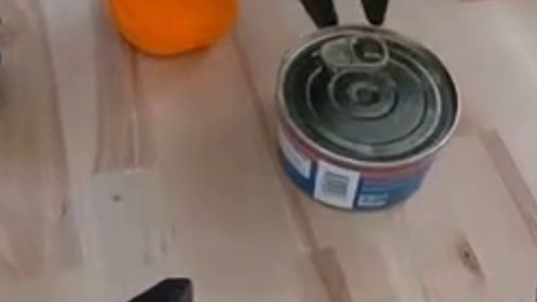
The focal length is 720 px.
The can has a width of 3.1 inches.
